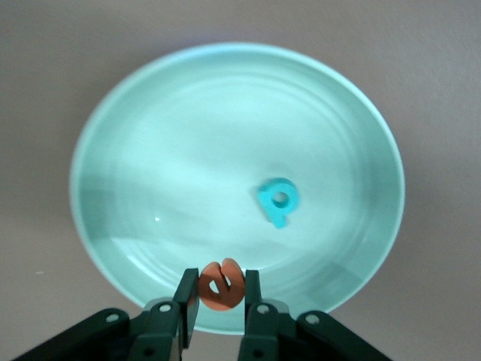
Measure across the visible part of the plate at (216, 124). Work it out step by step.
True size ≈ 18.8 cm
Edge pixels: (72, 165), (403, 189)
Apparent size = √((403 − 72)² + (189 − 165)²) = 332 px
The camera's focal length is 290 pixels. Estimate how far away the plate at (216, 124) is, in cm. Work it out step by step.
Distance = focal length × true size ÷ apparent size = 290 × 18.8 ÷ 332 = 16.4 cm
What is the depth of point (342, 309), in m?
0.241
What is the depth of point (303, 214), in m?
0.199
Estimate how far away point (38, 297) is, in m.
0.240
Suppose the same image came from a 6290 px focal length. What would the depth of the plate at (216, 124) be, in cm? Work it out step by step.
Distance = focal length × true size ÷ apparent size = 6290 × 18.8 ÷ 332 = 356.2 cm
